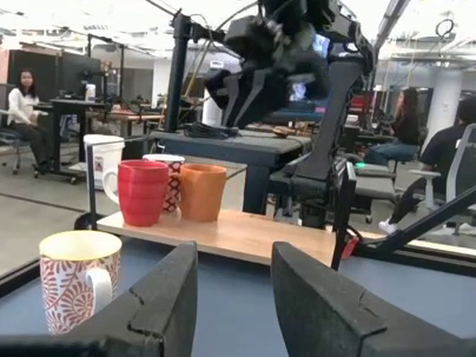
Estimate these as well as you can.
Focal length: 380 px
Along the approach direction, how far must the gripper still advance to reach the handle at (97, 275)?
21.9 cm
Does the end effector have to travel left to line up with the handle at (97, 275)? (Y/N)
Y
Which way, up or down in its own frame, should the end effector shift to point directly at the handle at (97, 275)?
down
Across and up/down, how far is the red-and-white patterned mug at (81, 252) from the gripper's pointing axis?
13.2 cm left, 13.4 cm down
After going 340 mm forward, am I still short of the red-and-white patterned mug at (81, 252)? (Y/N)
N
